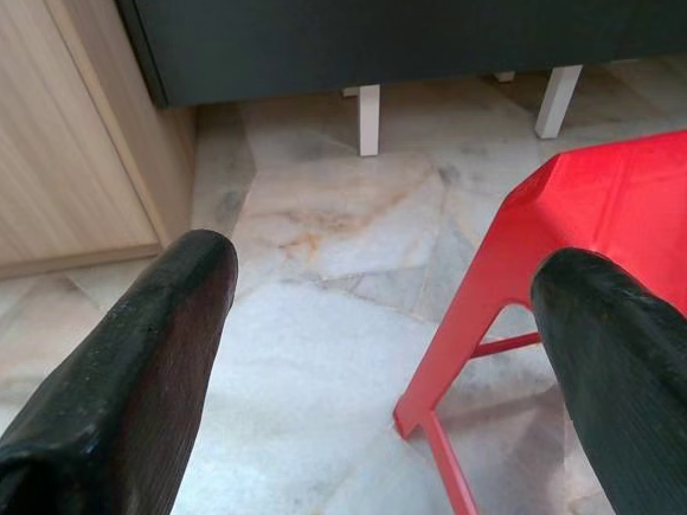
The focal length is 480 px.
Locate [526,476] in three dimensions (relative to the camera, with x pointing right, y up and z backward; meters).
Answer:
(0.235, -0.282, -0.610)

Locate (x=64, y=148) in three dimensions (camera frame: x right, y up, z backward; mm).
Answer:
(-354, 138, -604)

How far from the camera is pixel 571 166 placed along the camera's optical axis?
0.299 metres

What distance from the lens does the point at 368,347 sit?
737mm

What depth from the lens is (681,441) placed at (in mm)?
60

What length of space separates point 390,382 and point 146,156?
0.484 metres

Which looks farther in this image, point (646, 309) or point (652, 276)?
point (652, 276)

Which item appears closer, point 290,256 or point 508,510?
point 508,510

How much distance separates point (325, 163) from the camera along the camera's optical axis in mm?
1022

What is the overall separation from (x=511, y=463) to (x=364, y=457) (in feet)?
0.630

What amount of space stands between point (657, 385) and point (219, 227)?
890 mm

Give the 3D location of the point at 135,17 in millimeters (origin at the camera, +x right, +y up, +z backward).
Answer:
(-289, 335, -657)

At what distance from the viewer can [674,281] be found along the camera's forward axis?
23.9 cm

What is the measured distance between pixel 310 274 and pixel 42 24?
50.5 centimetres

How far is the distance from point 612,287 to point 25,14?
60.2cm

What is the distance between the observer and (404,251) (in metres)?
0.858

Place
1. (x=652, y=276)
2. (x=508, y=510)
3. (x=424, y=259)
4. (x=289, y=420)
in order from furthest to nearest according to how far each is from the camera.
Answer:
(x=424, y=259)
(x=289, y=420)
(x=508, y=510)
(x=652, y=276)

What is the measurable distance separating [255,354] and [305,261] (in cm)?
19.5

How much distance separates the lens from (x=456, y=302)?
16.29 inches

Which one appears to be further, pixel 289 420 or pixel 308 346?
pixel 308 346

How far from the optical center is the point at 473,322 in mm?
389

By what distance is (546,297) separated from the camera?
0.094 metres

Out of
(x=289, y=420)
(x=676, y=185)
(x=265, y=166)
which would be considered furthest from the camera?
(x=265, y=166)
